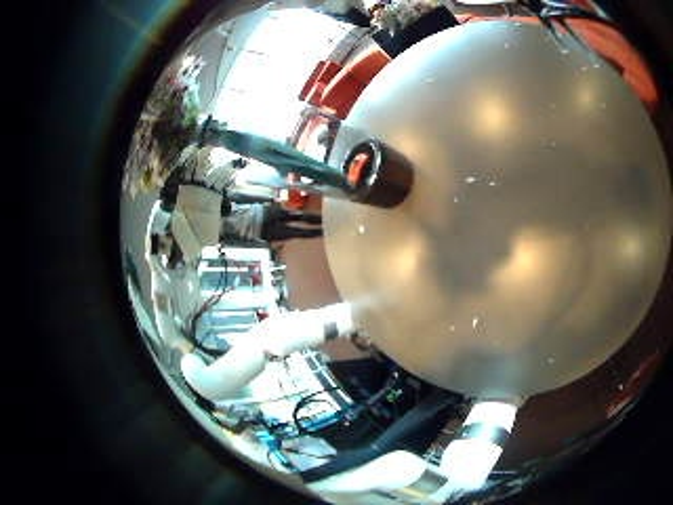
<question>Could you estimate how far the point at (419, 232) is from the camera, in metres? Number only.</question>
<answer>0.273</answer>
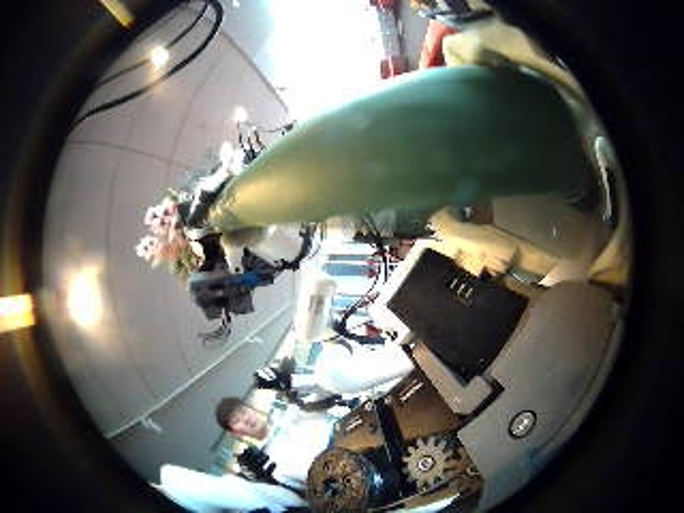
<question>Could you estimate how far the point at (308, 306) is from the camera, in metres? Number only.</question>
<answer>0.390</answer>
